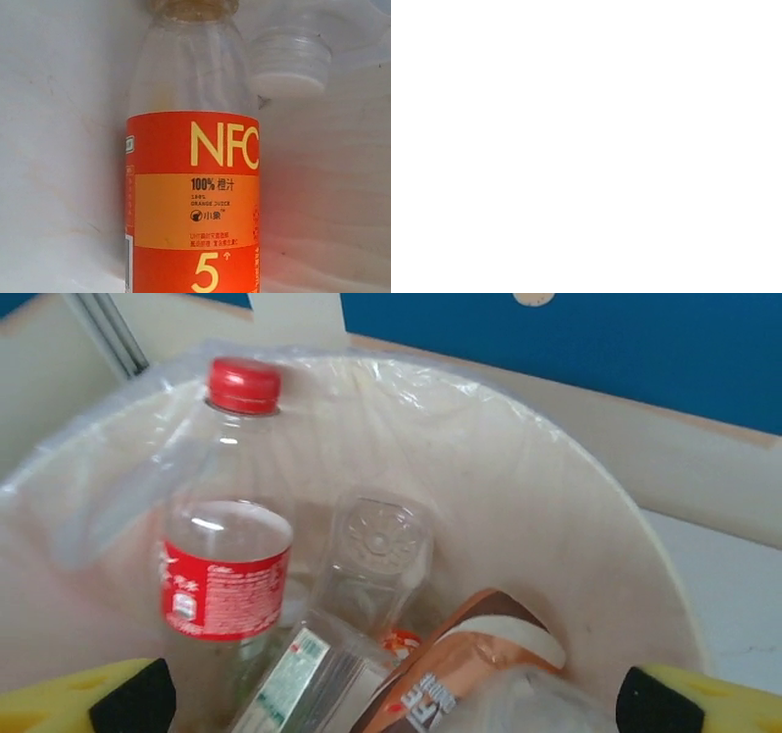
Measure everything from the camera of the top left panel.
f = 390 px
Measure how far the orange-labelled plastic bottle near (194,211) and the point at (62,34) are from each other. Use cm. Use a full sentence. The segment joining the orange-labelled plastic bottle near (194,211) and the point at (62,34) has a length of 9.3 cm.
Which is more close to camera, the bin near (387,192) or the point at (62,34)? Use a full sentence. The bin near (387,192) and the point at (62,34) differ in depth, and the closer of them is the bin near (387,192).
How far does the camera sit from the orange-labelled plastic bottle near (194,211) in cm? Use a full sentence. The estimated depth of the orange-labelled plastic bottle near (194,211) from the camera is 13.9 cm.
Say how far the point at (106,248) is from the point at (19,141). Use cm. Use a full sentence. Taking depth into account, the point at (106,248) and the point at (19,141) are 5.9 cm apart.
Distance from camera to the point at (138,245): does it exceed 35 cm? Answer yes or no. No.
